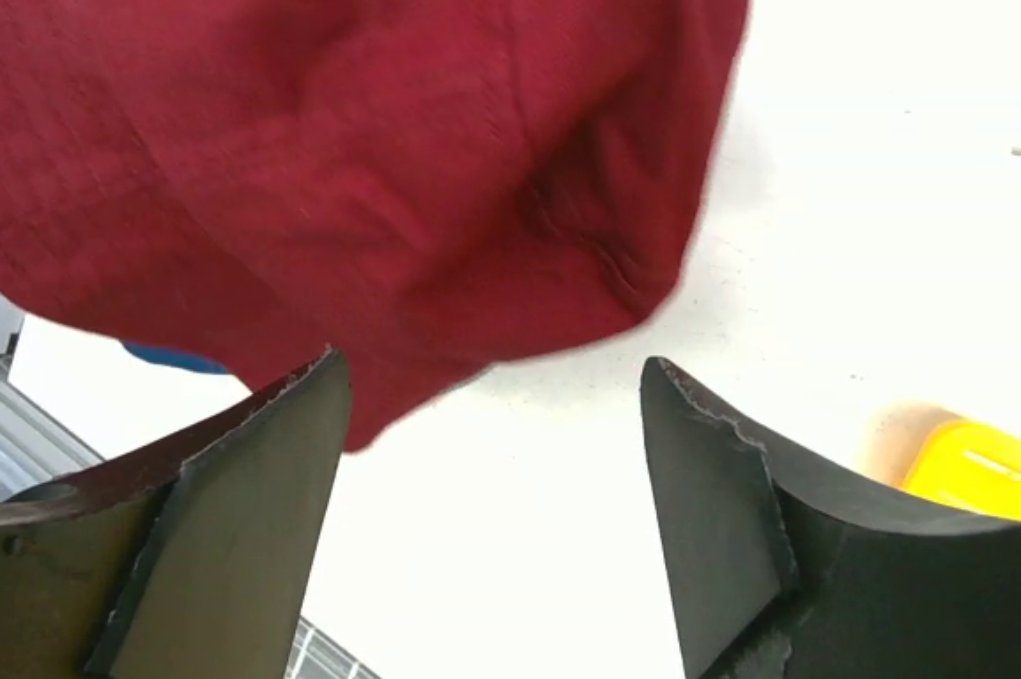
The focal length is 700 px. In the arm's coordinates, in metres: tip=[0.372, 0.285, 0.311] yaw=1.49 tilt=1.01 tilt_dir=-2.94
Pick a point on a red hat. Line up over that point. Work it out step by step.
Red hat: pixel (383, 110)
Going straight down, the gripper lands at: (712, 350)
Offset right in the image: about -0.014 m
Offset up in the image: about 0.052 m
Image right, in the arm's axes = (cos(yaw), sin(yaw)) = (cos(1.49), sin(1.49)) = (0.081, 0.997)
Image up, in the arm's axes = (-sin(yaw), cos(yaw)) = (-0.997, 0.081)
Move = offset right * image right + offset up * image up = -0.014 * (0.081, 0.997) + 0.052 * (-0.997, 0.081) = (-0.053, -0.010) m
New position = tip + move = (0.372, 0.285) + (-0.053, -0.010) = (0.319, 0.275) m
Distance to move = sqrt((-0.053)^2 + (-0.010)^2) = 0.054 m
Lined up before the move (within 0.02 m)? 0.054 >= 0.02, so no
